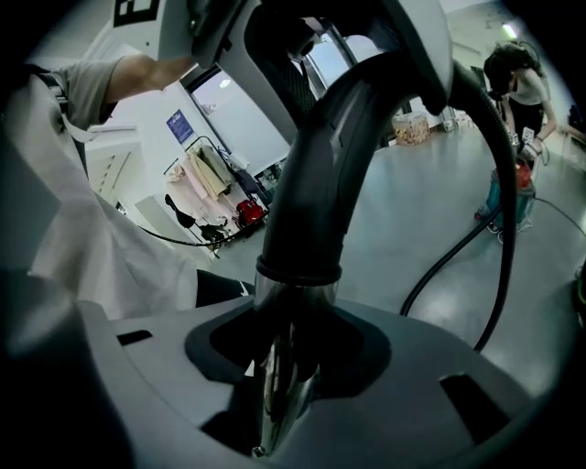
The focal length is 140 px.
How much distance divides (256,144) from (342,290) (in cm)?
234.1

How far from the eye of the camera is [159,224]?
6.283 feet

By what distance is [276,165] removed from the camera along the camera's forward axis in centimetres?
232.0

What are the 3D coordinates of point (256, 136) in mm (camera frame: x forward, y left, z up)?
(1966, 522, 1511)

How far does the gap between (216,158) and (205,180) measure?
0.30 m

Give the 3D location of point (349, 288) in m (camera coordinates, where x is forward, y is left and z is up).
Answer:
(0.803, -0.382, -0.373)

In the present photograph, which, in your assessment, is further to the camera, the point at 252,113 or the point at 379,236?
the point at 252,113

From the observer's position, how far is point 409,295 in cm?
57.1

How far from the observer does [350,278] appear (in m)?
0.84

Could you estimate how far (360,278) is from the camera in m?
0.81

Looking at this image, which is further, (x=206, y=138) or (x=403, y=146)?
(x=403, y=146)

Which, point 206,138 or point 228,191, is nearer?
point 206,138

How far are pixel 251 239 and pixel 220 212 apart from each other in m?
0.60

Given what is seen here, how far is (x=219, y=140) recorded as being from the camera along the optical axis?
6.158 feet

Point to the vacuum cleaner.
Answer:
(514, 187)

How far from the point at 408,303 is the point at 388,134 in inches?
116.64

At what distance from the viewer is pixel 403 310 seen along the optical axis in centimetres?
53.8

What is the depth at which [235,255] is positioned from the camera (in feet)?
6.38

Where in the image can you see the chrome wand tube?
(279, 366)
